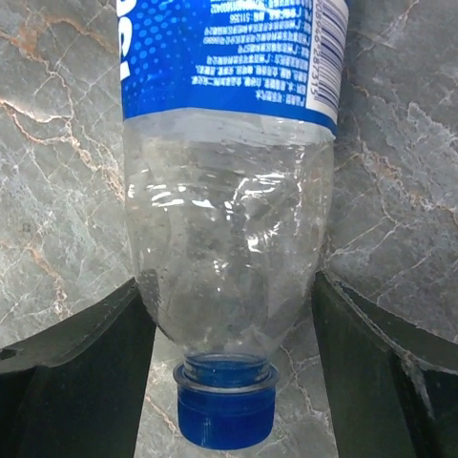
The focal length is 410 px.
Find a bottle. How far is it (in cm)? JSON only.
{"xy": [231, 62], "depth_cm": 10.0}
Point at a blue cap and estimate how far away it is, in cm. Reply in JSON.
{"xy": [225, 415], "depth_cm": 11.5}
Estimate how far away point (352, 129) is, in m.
0.148
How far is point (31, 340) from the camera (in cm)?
8.5
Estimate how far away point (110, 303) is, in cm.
10.8
